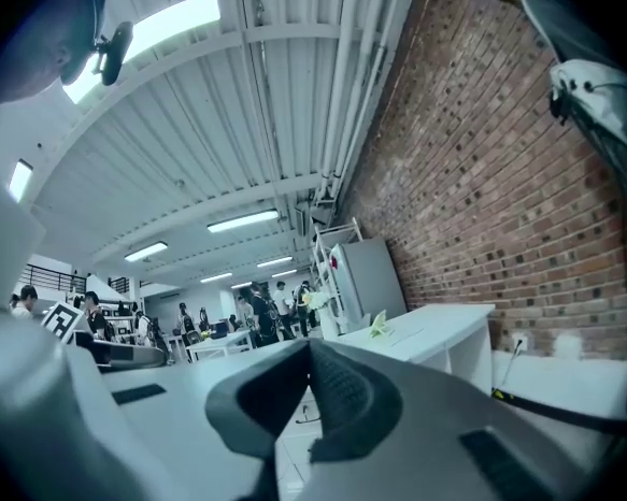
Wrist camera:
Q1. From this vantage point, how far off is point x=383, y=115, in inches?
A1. Approx. 48.1 inches

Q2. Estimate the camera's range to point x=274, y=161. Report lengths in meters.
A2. Approx. 2.107 meters

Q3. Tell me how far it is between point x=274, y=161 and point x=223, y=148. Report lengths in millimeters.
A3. Approx. 715 millimeters

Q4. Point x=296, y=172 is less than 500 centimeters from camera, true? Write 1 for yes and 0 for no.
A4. 1

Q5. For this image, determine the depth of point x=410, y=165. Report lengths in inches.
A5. Approx. 45.4 inches

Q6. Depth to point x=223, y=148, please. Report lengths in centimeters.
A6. Approx. 164.3 centimeters

